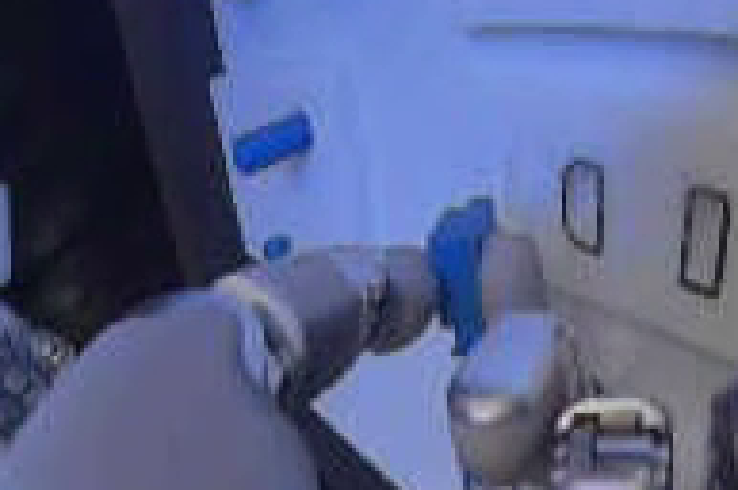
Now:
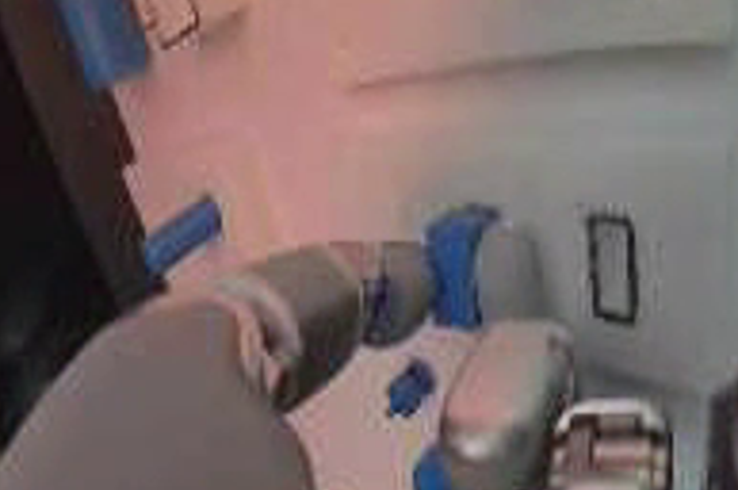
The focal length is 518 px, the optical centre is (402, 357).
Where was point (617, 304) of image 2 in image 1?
[702, 276]
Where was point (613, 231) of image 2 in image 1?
[709, 206]
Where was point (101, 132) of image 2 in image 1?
[194, 36]
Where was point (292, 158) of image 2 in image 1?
[398, 90]
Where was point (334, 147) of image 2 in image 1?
[445, 85]
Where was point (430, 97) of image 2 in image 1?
[552, 53]
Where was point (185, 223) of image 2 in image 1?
[273, 135]
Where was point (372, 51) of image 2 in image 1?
out of view
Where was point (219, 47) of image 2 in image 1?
out of view
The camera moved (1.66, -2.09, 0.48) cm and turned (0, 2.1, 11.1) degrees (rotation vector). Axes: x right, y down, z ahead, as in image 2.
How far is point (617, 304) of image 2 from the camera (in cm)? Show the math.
Match in image 1: (702, 276)
Lens distortion: too large to triangulate
Estimated depth ≈ 12.1 cm
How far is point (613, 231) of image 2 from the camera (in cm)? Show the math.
Match in image 1: (709, 206)
Lens distortion: too large to triangulate
Estimated depth ≈ 11.3 cm
